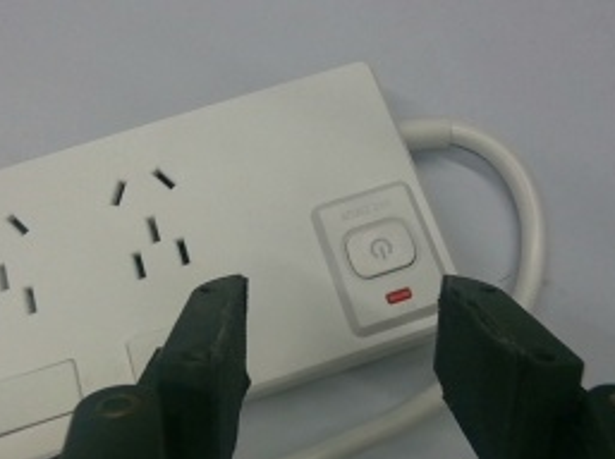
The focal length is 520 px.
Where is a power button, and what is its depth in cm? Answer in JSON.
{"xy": [379, 242], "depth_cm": 13.9}
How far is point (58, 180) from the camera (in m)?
0.151
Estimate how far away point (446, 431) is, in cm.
15.1
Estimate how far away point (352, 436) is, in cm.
13.4
